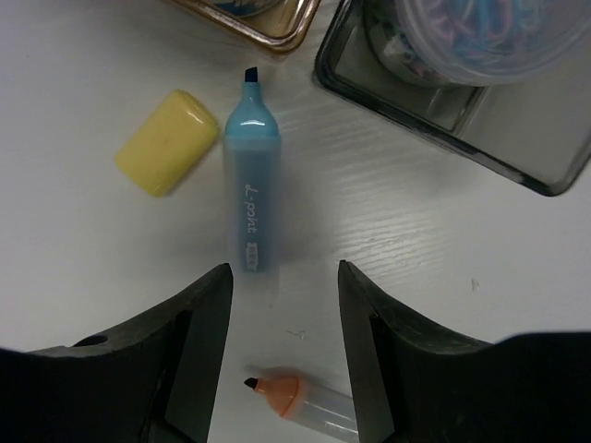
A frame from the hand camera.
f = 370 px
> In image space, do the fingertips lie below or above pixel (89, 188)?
below
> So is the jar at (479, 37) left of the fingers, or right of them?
right
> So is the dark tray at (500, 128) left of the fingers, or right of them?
right
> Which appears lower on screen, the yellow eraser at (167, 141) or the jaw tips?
the jaw tips
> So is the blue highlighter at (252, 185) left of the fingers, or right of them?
left
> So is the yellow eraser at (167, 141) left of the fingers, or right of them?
left
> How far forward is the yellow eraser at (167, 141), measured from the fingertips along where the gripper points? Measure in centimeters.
3.2 cm
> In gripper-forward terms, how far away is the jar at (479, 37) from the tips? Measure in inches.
0.6 in
